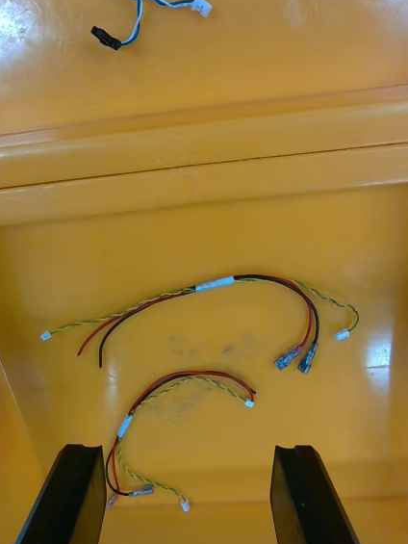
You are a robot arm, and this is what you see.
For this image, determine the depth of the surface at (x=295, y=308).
About 9.5 in.

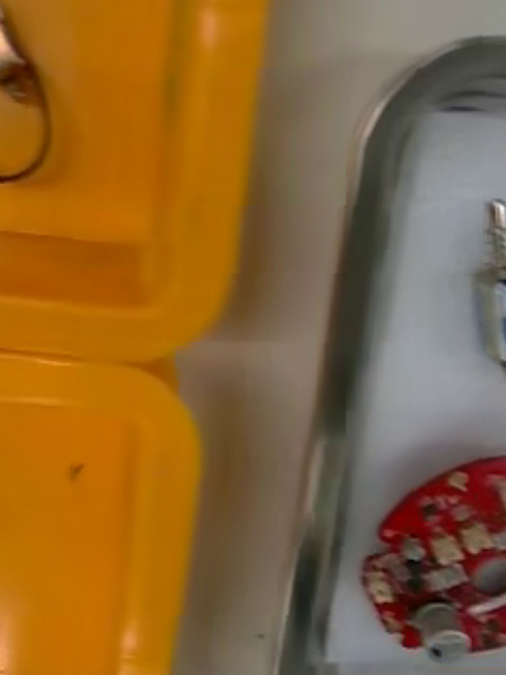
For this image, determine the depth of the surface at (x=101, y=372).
About 8.8 in.

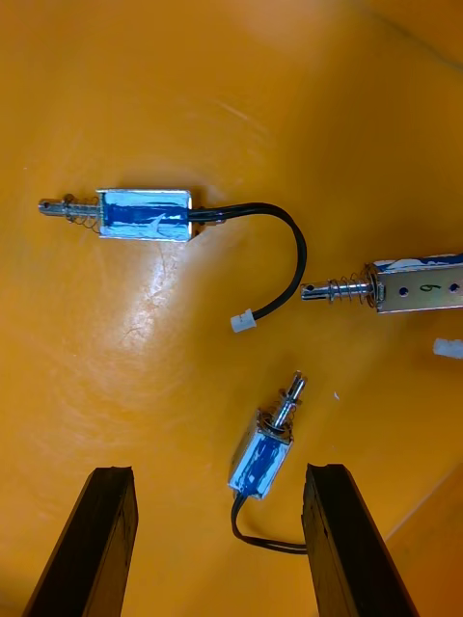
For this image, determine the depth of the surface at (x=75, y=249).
About 5.4 in.

